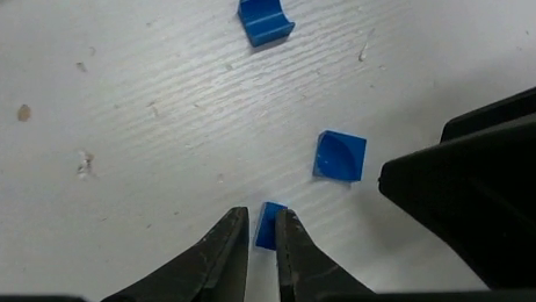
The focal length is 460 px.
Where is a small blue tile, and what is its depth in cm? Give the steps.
Position in the image: (266, 225)
Edge pixels: (263, 248), (275, 203)
Size in pixels = √((275 − 263)² + (248 − 203)²) = 47 px
True size ≈ 1.7 cm
Distance = focal length × true size ÷ size in pixels = 460 × 1.7 ÷ 47 = 16.6 cm
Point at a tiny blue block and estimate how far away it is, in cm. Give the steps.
Position in the image: (266, 23)
Edge pixels: (244, 26), (281, 10)
Size in pixels = √((281 − 244)² + (26 − 10)²) = 40 px
True size ≈ 1.6 cm
Distance = focal length × true size ÷ size in pixels = 460 × 1.6 ÷ 40 = 18.4 cm
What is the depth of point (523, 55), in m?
0.196
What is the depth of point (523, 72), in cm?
19.5
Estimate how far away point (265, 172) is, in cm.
16.7
